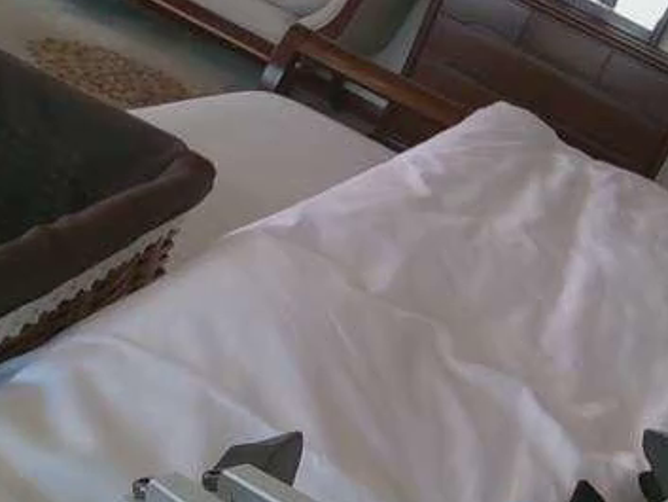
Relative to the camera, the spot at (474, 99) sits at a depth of 302.6 centimeters.
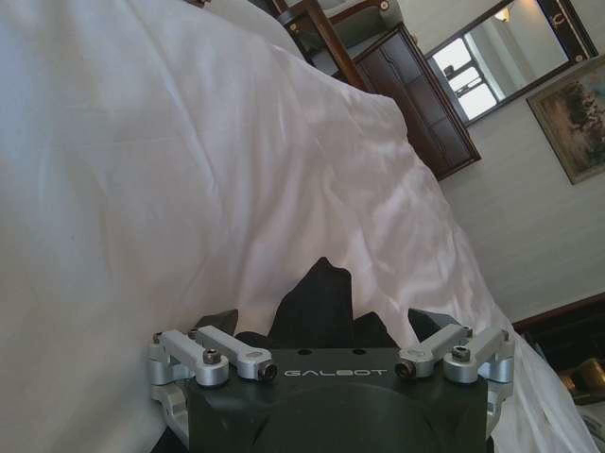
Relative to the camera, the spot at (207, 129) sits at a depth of 20.7 centimeters.
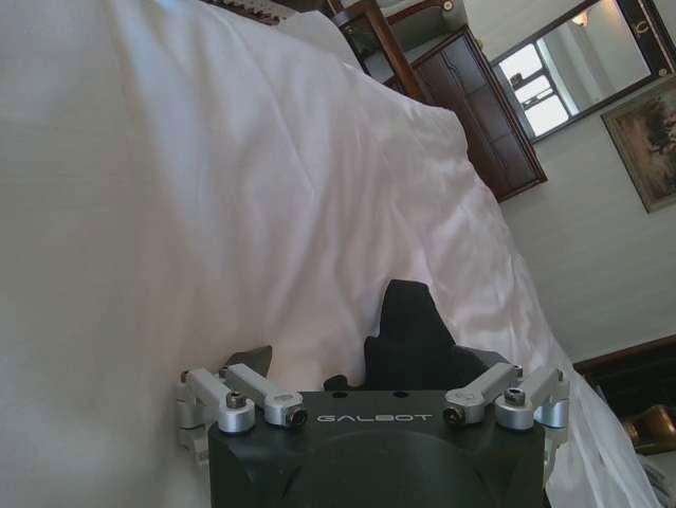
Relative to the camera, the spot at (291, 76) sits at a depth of 28.6 centimeters.
